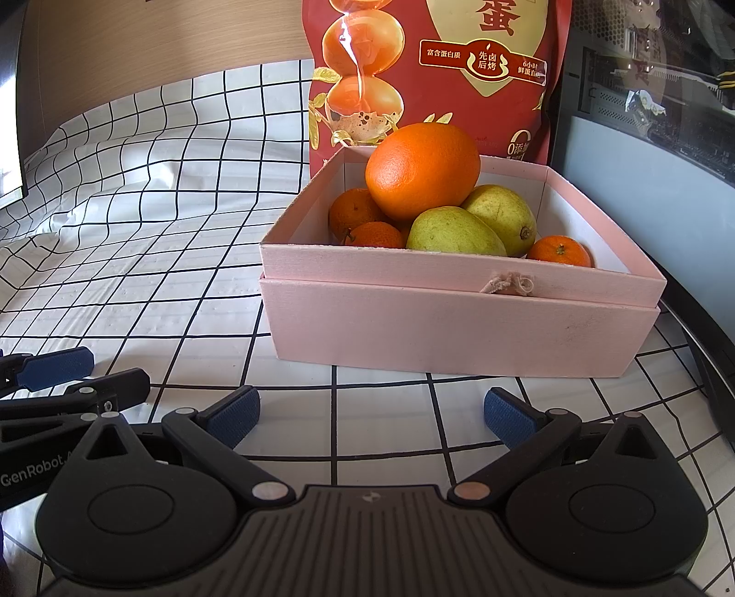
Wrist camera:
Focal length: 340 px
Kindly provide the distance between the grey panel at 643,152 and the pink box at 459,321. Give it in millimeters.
227 millimetres
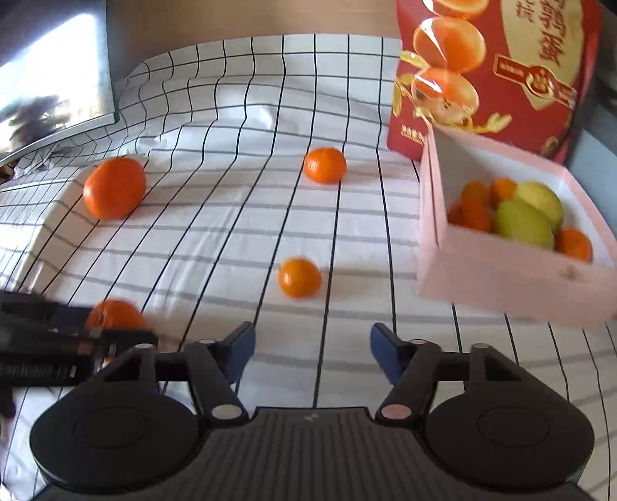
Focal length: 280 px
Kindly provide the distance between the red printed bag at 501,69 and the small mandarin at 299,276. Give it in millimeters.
314 millimetres
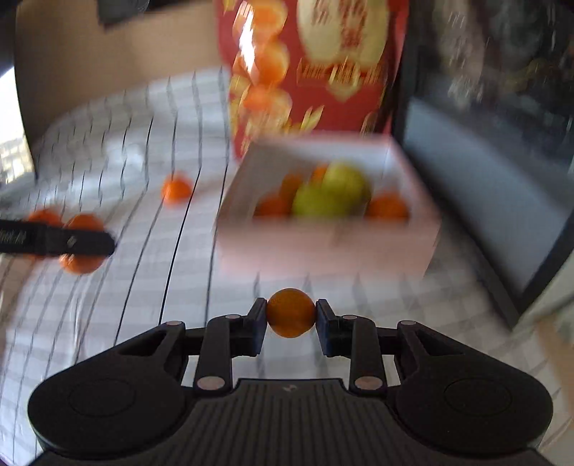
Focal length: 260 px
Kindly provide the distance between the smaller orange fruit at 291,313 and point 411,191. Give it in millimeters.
222 millimetres
